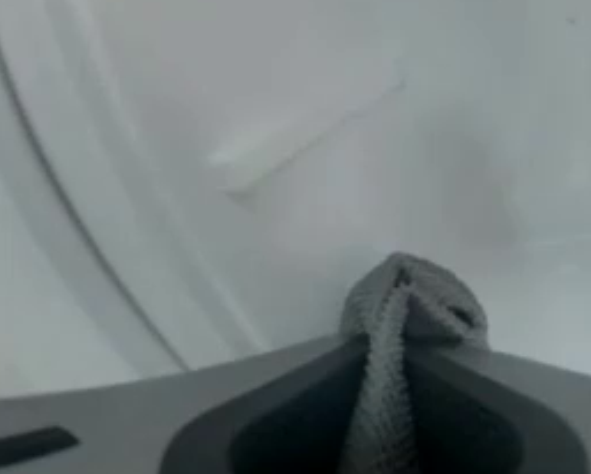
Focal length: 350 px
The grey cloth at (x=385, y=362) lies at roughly 0.099 m from the camera.
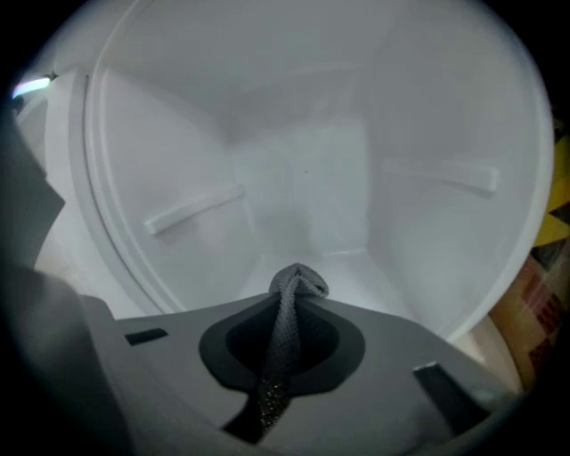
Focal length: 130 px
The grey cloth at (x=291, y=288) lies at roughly 0.101 m from the camera.
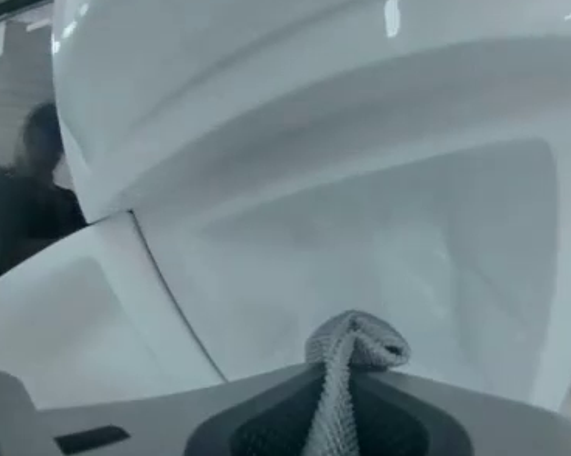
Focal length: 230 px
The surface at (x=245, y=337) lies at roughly 0.182 m from the camera.
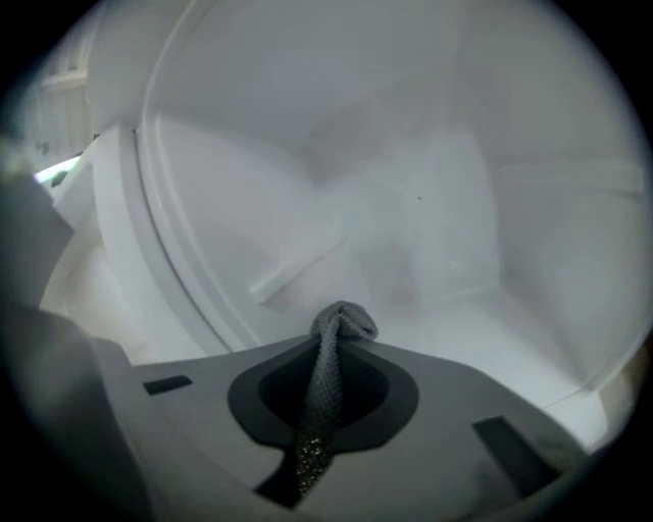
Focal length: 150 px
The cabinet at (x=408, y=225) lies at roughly 0.161 m from the camera.
